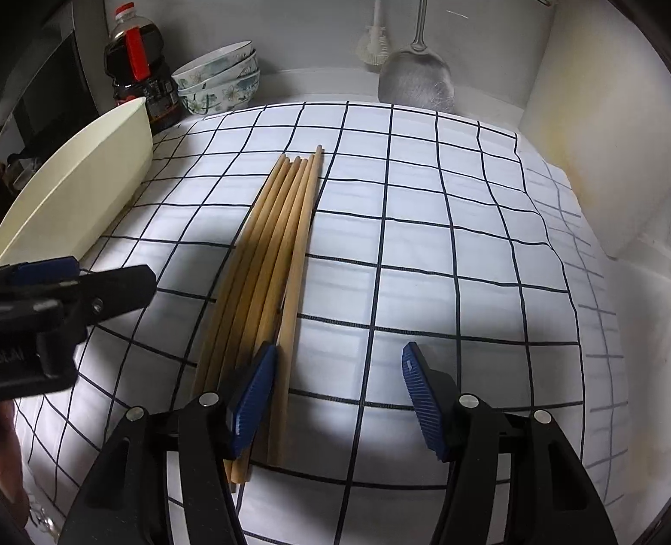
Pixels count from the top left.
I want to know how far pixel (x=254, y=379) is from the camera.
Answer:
The camera is 3.5 in from pixel (x=254, y=379).
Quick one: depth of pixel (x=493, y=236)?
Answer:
Estimated at 6.4 in.
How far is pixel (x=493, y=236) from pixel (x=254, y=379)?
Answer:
I'd say 6.8 in.
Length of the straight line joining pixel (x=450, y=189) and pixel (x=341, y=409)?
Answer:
roughly 7.0 in
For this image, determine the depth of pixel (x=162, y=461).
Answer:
That's 2.0 in.
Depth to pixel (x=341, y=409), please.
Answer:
Somewhere near 4.2 in.
